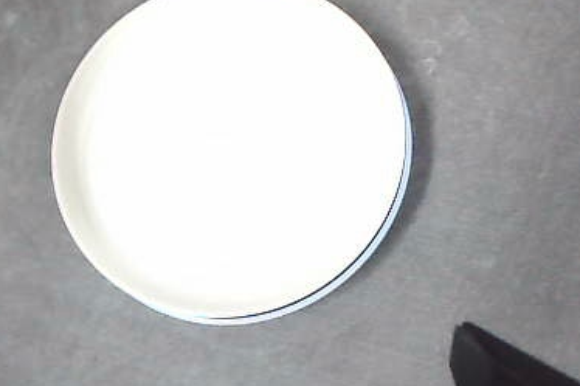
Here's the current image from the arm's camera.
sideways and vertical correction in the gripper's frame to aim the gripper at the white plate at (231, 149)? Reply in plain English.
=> The alignment correction needed for the white plate at (231, 149) in the tool frame is 0.9 in to the right and 2.6 in down.
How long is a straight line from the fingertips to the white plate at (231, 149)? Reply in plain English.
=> The gap from the gripper tips to the white plate at (231, 149) is around 12.1 in.
